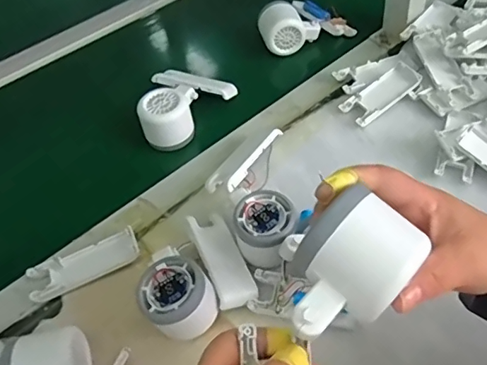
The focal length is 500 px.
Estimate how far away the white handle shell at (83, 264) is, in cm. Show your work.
Edge pixels: (28, 295), (139, 247)
True size ≈ 12.0 cm
Size in pixels = √((139 - 28)² + (295 - 247)²) = 121 px
Depth = focal length × true size / size in pixels = 500 × 12.0 / 121 = 49.6 cm
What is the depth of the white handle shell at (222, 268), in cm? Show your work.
Edge pixels: (191, 216), (230, 309)
True size ≈ 9.8 cm
Size in pixels = √((230 - 191)² + (309 - 216)²) = 101 px
Depth = focal length × true size / size in pixels = 500 × 9.8 / 101 = 48.5 cm
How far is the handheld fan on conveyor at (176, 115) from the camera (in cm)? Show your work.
Edge pixels: (226, 81), (157, 150)
True size ≈ 12.0 cm
Size in pixels = √((226 - 157)² + (150 - 81)²) = 98 px
Depth = focal length × true size / size in pixels = 500 × 12.0 / 98 = 61.2 cm
